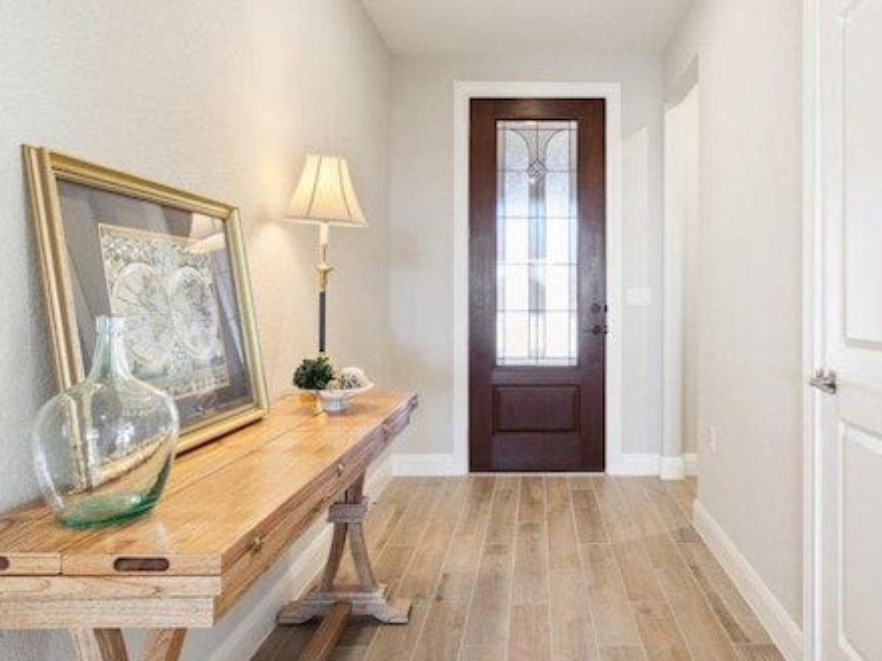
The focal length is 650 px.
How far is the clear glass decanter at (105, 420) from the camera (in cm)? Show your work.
Opposite edges: (105, 315), (105, 525)
Physical size ≈ 33.8 cm
Size in pixels = 525 - 315 = 210 px
Depth = focal length · physical size / size in pixels = 650 · 33.8 / 210 = 104.6 cm
